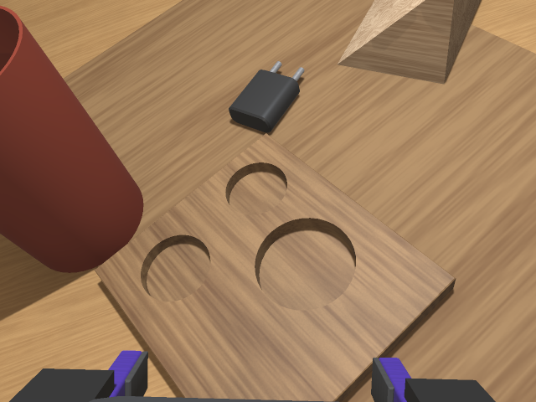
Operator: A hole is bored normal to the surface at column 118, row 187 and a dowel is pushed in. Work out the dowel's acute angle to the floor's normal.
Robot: 89°
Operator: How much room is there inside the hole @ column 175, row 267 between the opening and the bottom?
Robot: 0.3 in
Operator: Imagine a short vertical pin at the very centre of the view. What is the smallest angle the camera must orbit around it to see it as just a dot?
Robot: 35°
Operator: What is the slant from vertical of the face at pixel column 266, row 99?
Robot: 90°
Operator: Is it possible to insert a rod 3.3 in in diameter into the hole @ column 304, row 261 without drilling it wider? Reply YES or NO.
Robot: NO
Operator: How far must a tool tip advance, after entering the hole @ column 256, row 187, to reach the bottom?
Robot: 0.3 in
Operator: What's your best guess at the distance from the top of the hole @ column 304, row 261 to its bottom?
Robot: 0.4 in
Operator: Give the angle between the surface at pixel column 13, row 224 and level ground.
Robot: 89°
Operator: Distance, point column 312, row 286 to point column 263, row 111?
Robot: 4.8 in
